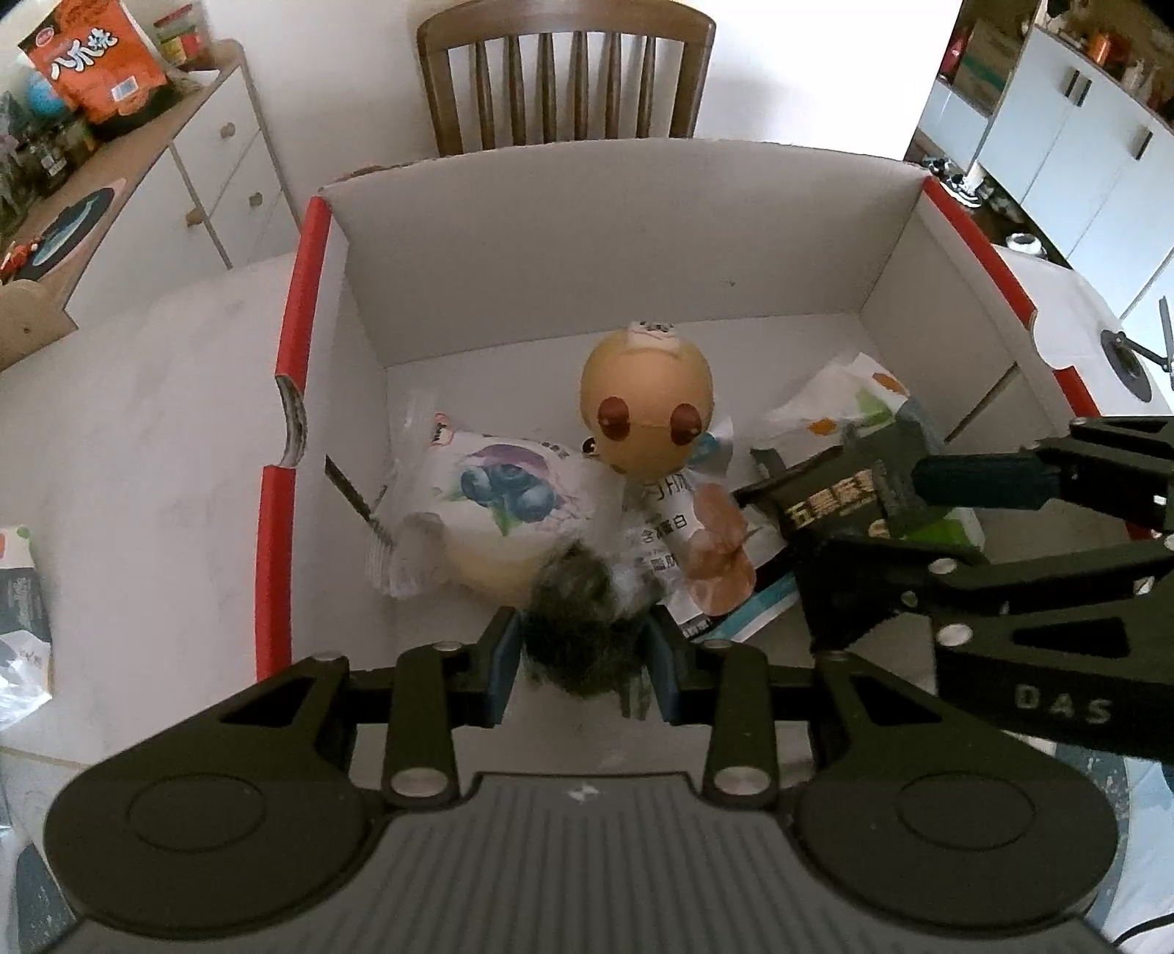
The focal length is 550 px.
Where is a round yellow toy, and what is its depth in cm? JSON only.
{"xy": [646, 395], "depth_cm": 16.3}
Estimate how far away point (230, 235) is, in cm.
59.0
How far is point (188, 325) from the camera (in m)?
0.279
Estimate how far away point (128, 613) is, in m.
0.199
